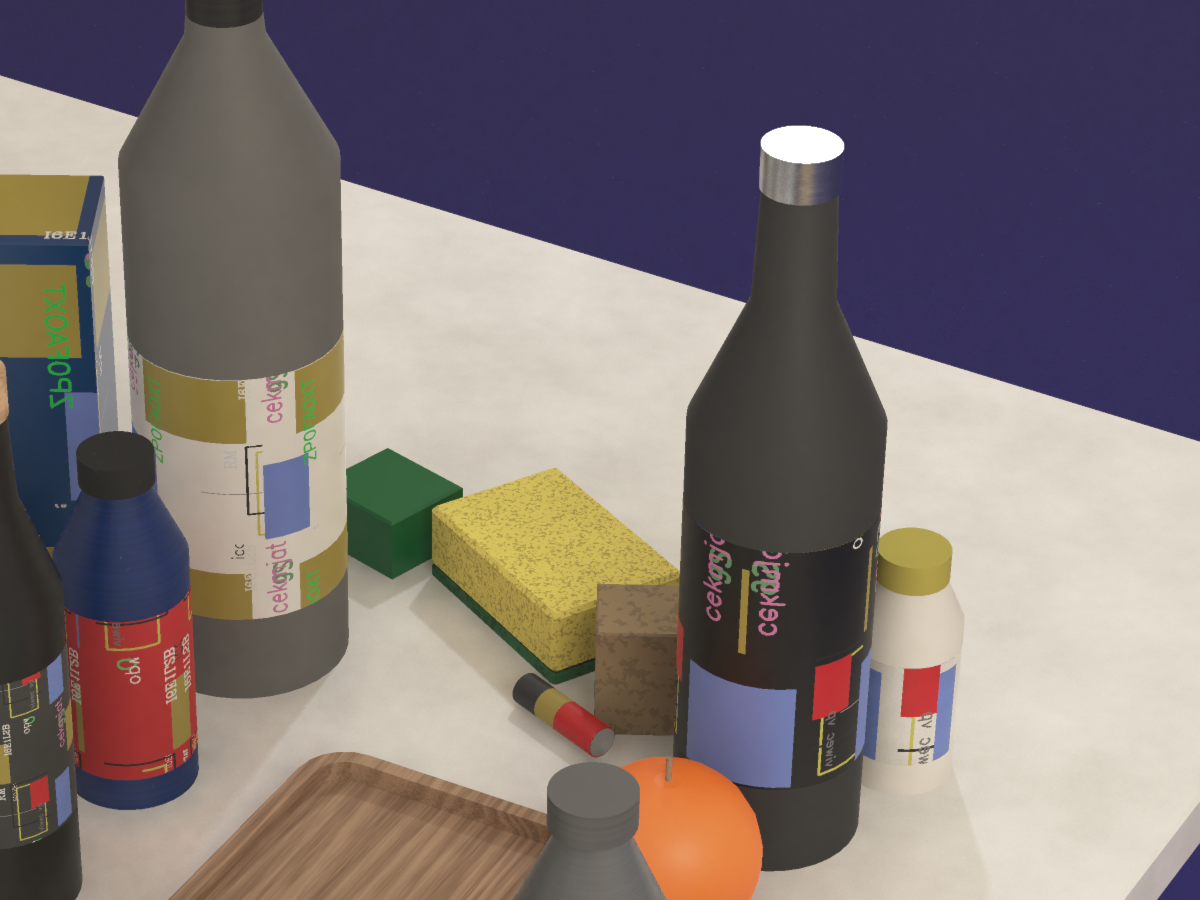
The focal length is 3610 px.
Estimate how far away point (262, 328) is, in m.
1.427
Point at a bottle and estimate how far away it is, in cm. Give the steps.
Pixel: (912, 665)
Edge pixels: (905, 794), (925, 529)
Size in pixels = sqrt((925 - 905)^2 + (794 - 529)^2) = 266 px
True size: about 11.2 cm
Distance from the camera = focal length * true size / size in pixels = 3610 * 11.2 / 266 = 152.0 cm
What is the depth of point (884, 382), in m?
1.754
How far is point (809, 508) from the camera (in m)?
1.338
